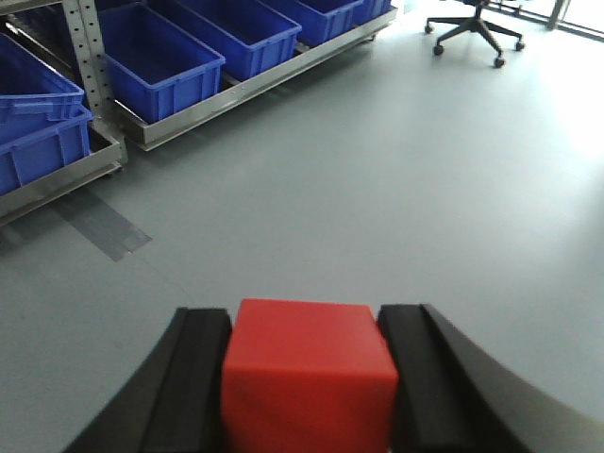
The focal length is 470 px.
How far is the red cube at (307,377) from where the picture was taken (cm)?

9.4 centimetres

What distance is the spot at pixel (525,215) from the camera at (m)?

1.721 metres

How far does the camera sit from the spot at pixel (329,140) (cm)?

204.5 centimetres

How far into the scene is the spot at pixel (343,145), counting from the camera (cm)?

201.8 centimetres

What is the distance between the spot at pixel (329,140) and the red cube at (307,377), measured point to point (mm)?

1984 millimetres

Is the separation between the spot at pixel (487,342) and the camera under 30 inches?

no

